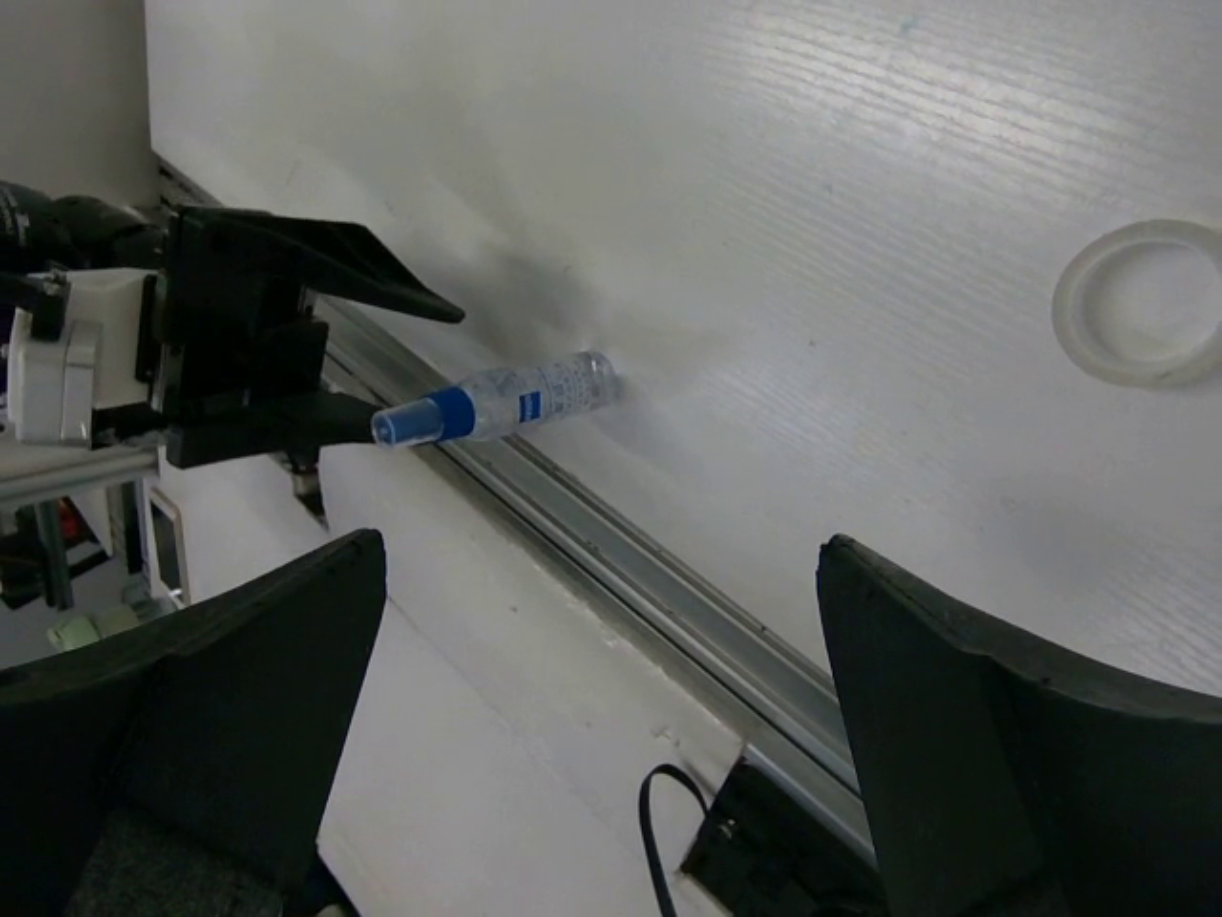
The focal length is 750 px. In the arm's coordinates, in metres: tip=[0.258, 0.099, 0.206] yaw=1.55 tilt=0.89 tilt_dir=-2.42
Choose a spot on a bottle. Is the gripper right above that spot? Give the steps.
Bottle: at (493, 402)
Where the gripper would land: (932, 403)
Error right in the image ≈ -0.168 m
Error up in the image ≈ -0.009 m
Image right, in the arm's axes = (cos(yaw), sin(yaw)) = (cos(1.55), sin(1.55)) = (0.021, 1.000)
Image up, in the arm's axes = (-sin(yaw), cos(yaw)) = (-1.000, 0.021)
Move = error right × image right + error up × image up = -0.168 × (0.021, 1.000) + (-0.009) × (-1.000, 0.021) = (0.005, -0.168) m
Goal = tip + move = (0.258, 0.099) + (0.005, -0.168) = (0.263, -0.069) m
Distance to move = √(0.005² + (-0.168)²) = 0.168 m
Lined up (within 0.02 m)? 0.168 ≥ 0.02, so no
